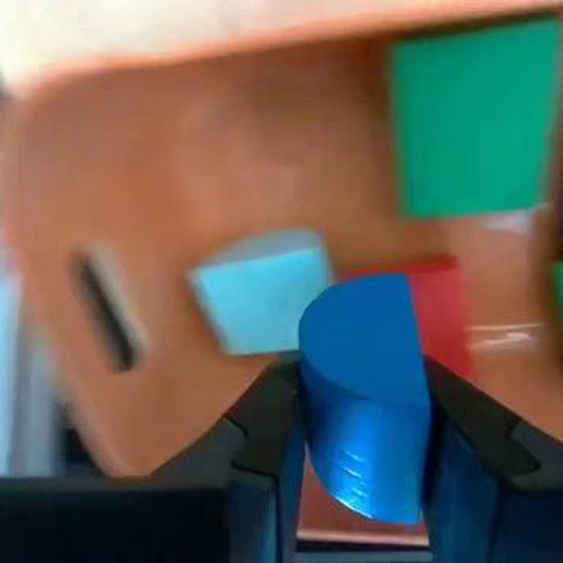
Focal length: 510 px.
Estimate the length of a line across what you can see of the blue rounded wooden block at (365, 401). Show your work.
Actual span ≈ 4.4 cm
Opposite edges: (355, 278), (376, 518)
Apparent span = sqrt((376 - 355)^2 + (518 - 278)^2) = 241 px
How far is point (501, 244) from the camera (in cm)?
13.3
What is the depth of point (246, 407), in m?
0.078
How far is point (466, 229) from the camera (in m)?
0.132
